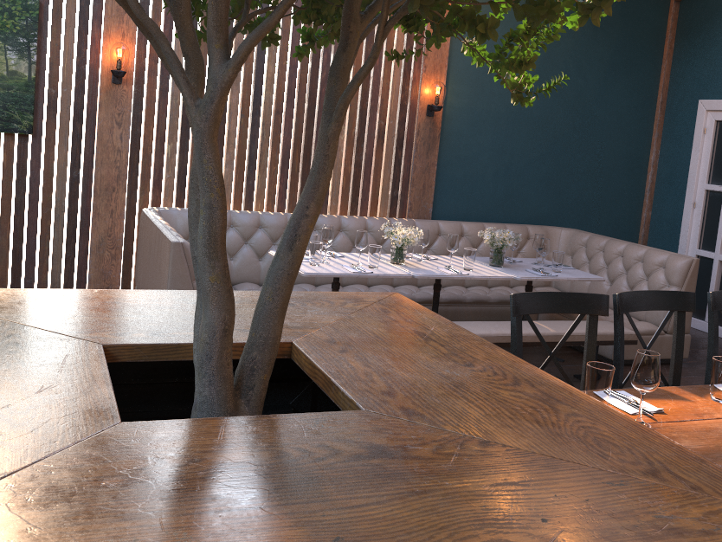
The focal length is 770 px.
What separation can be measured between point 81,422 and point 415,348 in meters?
1.02

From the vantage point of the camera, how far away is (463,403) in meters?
1.83

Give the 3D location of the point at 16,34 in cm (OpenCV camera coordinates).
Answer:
(-252, -173, 539)

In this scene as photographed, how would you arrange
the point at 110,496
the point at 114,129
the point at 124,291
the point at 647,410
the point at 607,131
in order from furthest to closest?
the point at 607,131 > the point at 114,129 > the point at 647,410 > the point at 124,291 > the point at 110,496

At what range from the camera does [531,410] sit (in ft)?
5.98

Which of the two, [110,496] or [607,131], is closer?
[110,496]

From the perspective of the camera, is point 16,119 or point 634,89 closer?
point 16,119

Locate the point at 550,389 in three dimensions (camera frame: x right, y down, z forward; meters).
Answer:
(0.48, 0.30, 2.00)

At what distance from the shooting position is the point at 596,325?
10.7 ft

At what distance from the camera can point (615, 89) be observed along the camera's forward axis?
25.1ft

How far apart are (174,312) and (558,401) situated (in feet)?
3.79

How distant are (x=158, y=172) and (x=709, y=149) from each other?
5.18 meters

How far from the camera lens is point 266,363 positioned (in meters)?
1.84

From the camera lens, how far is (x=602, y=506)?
1383 millimetres

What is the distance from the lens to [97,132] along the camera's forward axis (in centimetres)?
581

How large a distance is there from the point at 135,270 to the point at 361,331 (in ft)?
13.8

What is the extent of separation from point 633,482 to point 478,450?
0.95 ft

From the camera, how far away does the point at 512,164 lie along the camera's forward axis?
7.38 meters

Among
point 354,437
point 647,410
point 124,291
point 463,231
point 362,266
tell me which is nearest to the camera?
point 354,437

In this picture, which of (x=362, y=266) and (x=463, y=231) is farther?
(x=463, y=231)

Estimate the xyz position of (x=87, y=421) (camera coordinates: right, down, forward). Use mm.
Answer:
(-532, 290, 1496)

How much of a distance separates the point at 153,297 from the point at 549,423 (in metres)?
1.36

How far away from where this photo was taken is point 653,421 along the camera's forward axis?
105 inches
